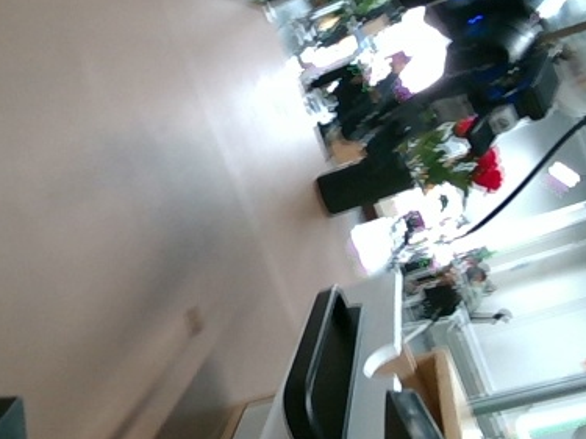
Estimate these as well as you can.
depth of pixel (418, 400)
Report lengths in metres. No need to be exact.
0.15 m
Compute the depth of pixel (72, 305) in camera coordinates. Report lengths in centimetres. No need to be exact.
41 cm
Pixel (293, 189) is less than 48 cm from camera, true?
no
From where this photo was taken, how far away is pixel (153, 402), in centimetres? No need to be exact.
47 cm
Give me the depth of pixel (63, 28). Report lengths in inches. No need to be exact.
20 in
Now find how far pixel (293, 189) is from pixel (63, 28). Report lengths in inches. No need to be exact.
27 in
